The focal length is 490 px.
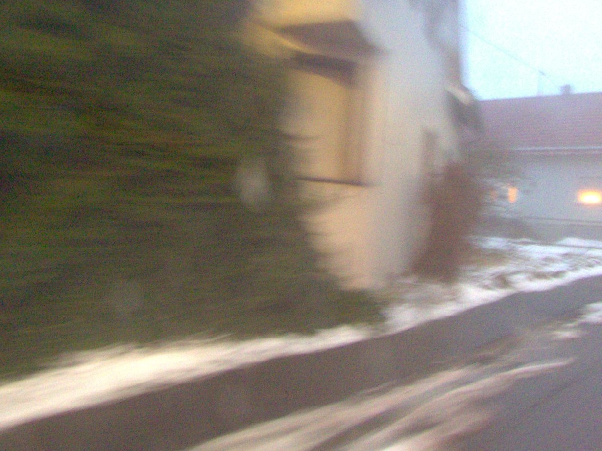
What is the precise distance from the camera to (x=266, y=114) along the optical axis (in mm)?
5509

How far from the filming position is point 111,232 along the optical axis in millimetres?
4289

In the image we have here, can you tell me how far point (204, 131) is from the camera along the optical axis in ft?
15.3

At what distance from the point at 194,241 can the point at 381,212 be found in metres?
2.83

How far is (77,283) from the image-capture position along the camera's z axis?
4.07m

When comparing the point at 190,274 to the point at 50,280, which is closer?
the point at 50,280

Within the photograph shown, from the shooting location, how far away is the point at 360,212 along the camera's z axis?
6084 mm

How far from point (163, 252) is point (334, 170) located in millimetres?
2566

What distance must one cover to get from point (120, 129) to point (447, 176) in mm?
6188

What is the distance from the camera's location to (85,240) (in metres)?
4.08

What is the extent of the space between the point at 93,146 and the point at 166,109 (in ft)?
2.44

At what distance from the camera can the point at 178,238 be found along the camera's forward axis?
182 inches

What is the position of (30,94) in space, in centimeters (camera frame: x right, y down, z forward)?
(-230, -108, 403)

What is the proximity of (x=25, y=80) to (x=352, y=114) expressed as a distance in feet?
12.7

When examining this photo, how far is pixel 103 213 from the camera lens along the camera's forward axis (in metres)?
4.31

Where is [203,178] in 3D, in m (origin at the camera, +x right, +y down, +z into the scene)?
(-0.96, -0.45, 4.74)

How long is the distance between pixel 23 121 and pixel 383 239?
459 centimetres

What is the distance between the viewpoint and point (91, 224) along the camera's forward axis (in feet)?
13.2

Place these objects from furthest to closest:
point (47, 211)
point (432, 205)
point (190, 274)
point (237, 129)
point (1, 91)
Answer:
point (432, 205)
point (237, 129)
point (190, 274)
point (47, 211)
point (1, 91)

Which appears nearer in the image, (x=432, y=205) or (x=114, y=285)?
(x=114, y=285)

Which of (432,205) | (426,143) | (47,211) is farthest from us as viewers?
(426,143)

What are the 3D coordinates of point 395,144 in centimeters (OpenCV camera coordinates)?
(135, -112, 699)

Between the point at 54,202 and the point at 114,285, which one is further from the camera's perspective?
the point at 114,285
